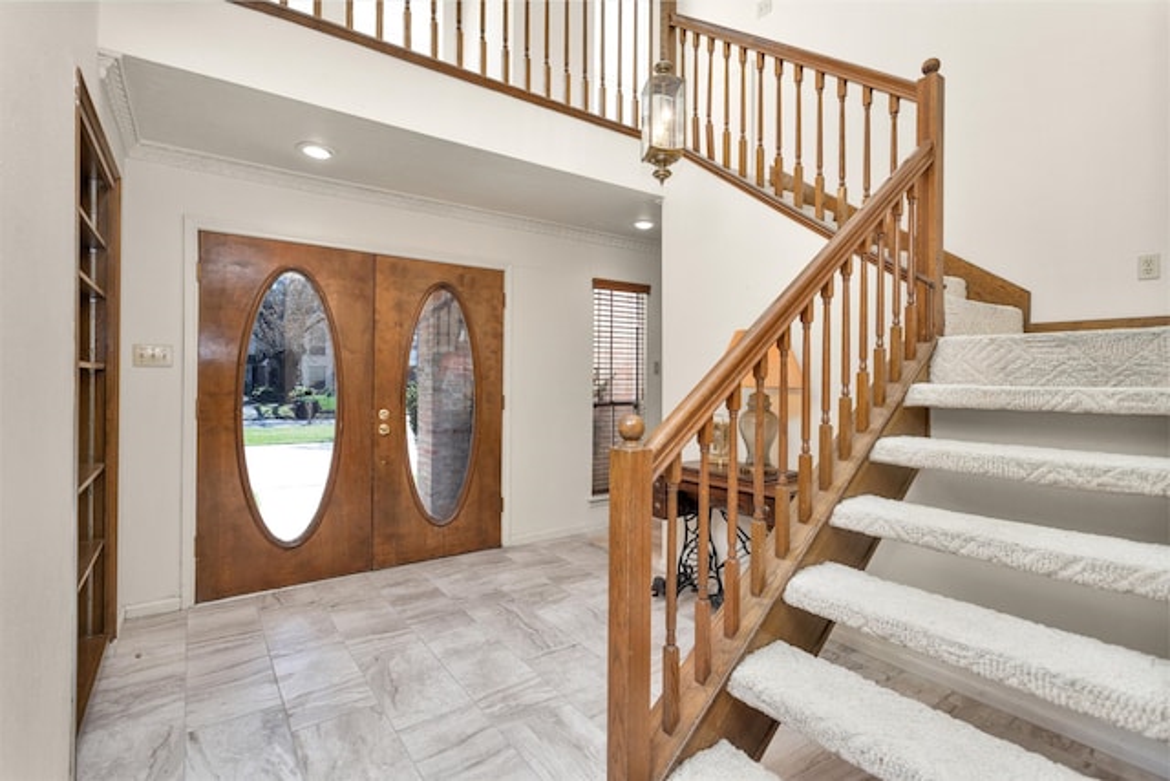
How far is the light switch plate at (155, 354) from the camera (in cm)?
299.0
